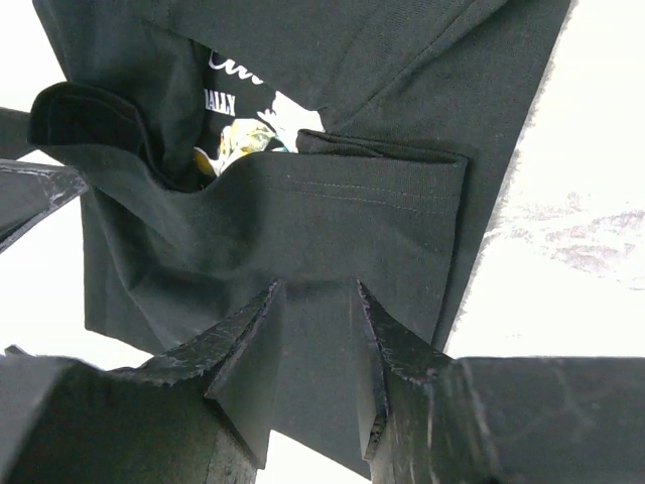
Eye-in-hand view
**Question:** For this image, is the camera closer to the point at (600, 463) or not, when compared with the point at (153, 128)?
**Answer:** yes

**Question:** Which object lies further away from the lens, the point at (52, 68) or the point at (148, 93)?
**Answer:** the point at (52, 68)

**Question:** am i right that the point at (409, 159) is further from camera than the point at (199, 101)
**Answer:** no

